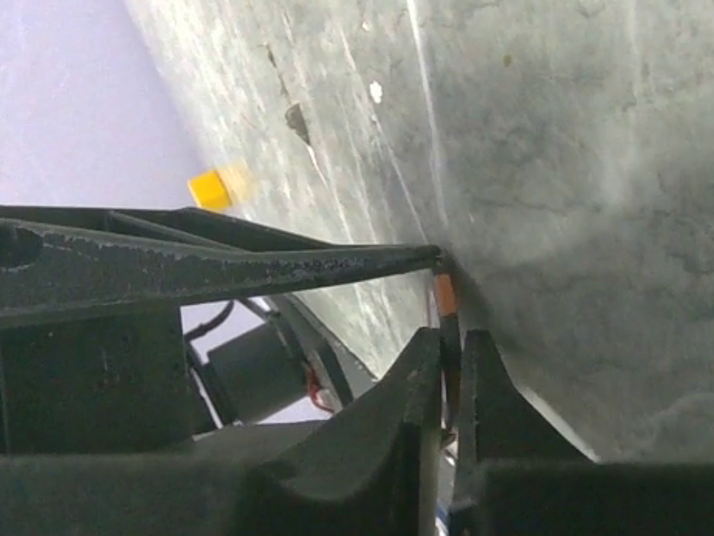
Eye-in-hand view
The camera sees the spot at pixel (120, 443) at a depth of 0.176 m.
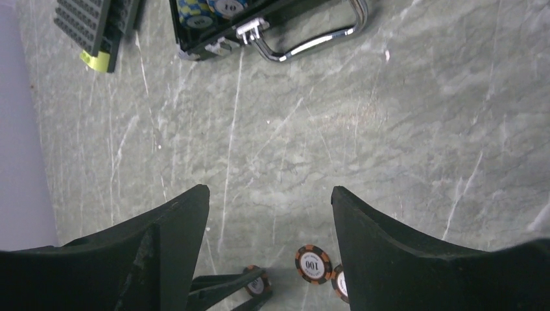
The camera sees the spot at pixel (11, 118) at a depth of 0.698 m.
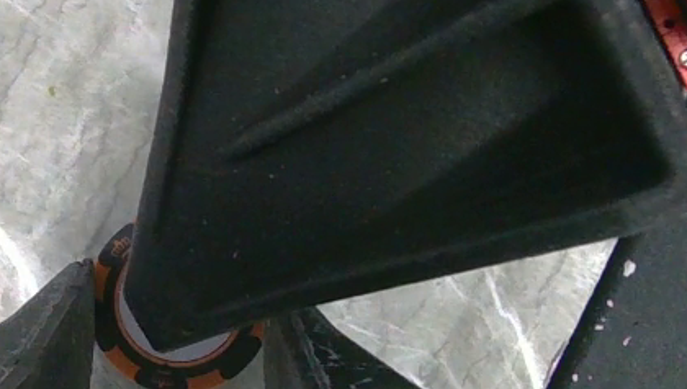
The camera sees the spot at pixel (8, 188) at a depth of 0.142 m.
